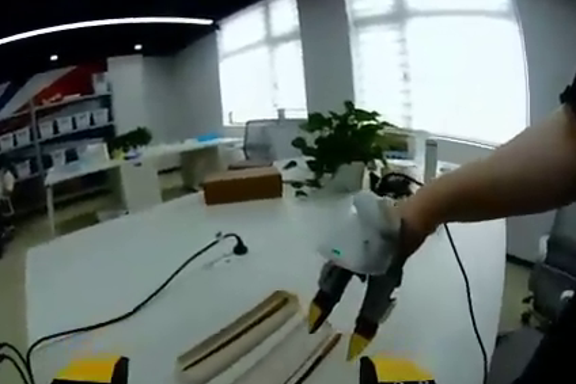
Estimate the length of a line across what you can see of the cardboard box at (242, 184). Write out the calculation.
Real size ~ 30.1 cm
Opposite edges: (202, 189), (281, 181)
Size in pixels = sqrt((281 - 202)**2 + (189 - 181)**2) = 79 px
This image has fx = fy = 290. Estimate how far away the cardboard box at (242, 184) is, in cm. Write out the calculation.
Depth = focal length * real size / size in pixels = 290 * 30.1 / 79 = 110.5 cm
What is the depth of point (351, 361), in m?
0.371
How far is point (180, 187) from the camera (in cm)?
409.4
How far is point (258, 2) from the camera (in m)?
3.009
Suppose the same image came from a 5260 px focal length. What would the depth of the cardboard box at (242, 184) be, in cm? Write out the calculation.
Depth = focal length * real size / size in pixels = 5260 * 30.1 / 79 = 2004.1 cm
